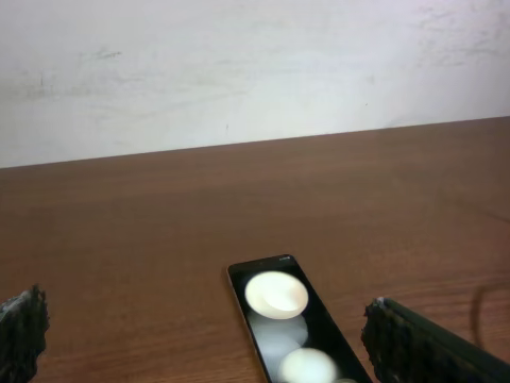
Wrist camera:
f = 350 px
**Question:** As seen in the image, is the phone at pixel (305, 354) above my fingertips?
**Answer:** No.

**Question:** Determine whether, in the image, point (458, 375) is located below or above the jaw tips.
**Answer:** Point (458, 375) appears below the jaw tips in the image.

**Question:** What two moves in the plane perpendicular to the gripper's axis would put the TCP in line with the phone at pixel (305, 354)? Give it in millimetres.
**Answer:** Shift 70 millimetres to the right and 152 millimetres down.

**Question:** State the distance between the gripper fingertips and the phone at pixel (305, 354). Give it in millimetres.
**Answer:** 200 millimetres in a straight line.

